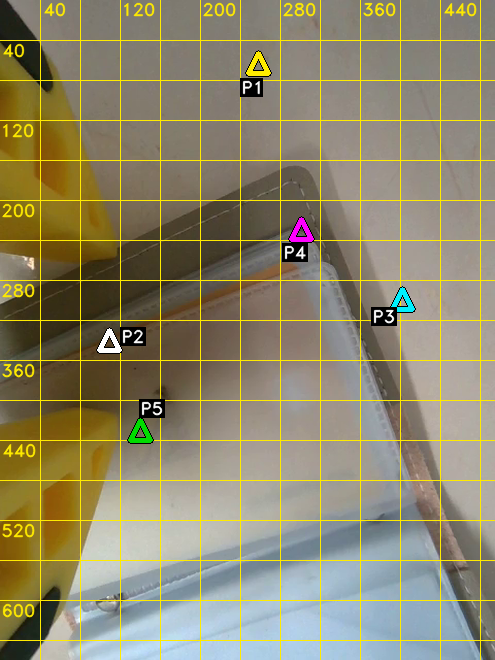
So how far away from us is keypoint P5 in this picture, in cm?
10.2

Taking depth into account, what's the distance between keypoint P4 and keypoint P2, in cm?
5.4

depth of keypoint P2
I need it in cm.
10.0

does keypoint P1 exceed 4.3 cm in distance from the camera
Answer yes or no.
Yes

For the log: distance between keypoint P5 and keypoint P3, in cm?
7.2

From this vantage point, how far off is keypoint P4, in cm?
9.6

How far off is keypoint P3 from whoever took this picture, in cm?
9.7

